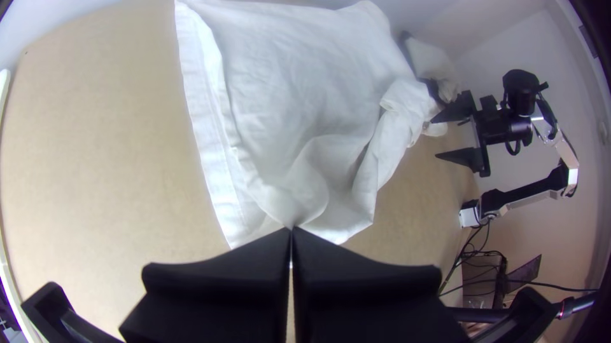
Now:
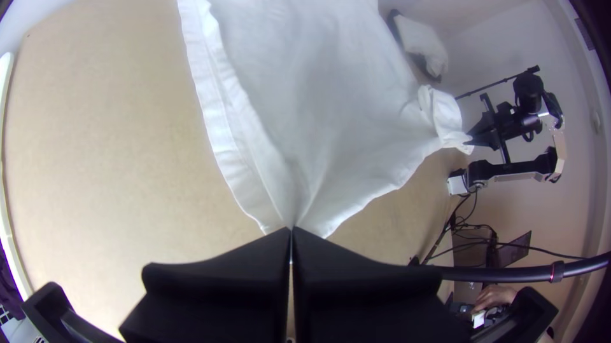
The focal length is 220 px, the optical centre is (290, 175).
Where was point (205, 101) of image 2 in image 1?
[202, 142]
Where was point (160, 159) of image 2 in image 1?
[153, 207]
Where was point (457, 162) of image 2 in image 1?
[469, 192]
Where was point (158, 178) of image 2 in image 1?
[151, 227]
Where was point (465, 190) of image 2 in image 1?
[477, 222]
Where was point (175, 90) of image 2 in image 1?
[170, 129]
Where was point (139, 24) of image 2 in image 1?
[135, 50]
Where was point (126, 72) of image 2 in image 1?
[118, 106]
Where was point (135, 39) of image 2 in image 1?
[130, 67]
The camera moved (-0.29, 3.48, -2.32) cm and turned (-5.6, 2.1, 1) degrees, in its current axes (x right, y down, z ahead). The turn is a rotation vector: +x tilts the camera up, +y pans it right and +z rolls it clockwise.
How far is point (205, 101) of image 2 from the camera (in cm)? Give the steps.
Match in image 1: (202, 142)
Lens distortion: too large to triangulate
Depth by eye ≈ 24.8 cm
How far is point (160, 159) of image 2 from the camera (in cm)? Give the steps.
Match in image 1: (153, 207)
Lens distortion: too large to triangulate
Depth by eye ≈ 21.4 cm
